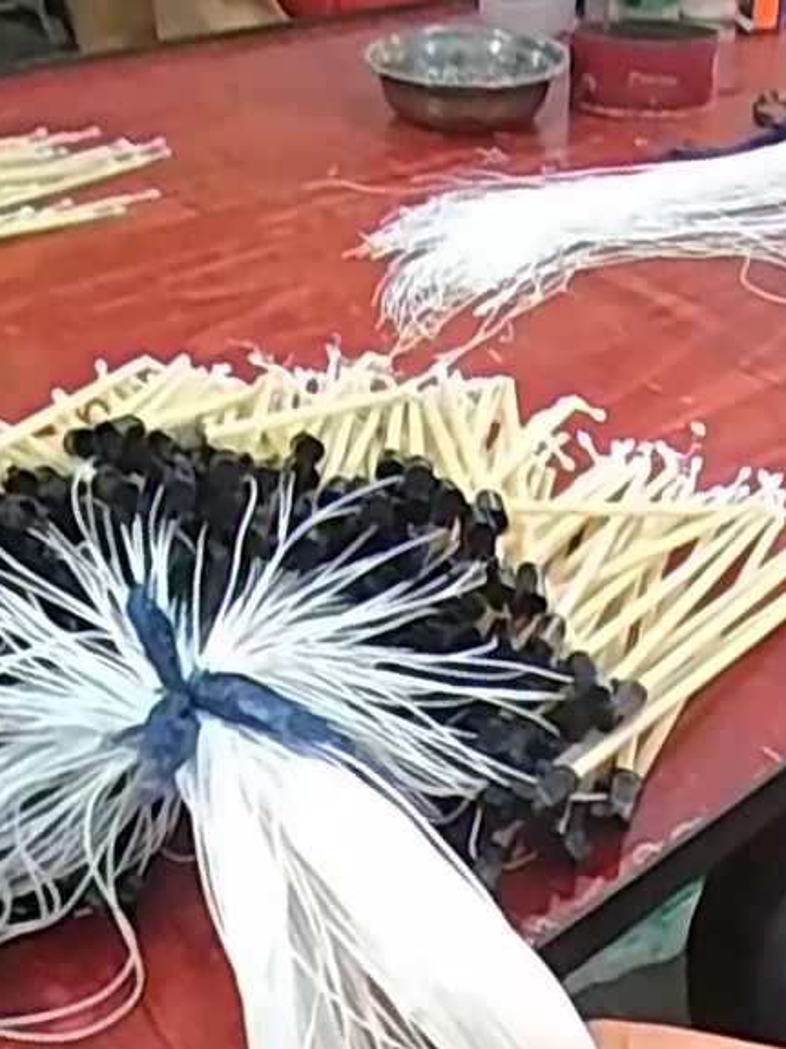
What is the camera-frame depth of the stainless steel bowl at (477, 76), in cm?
103.9
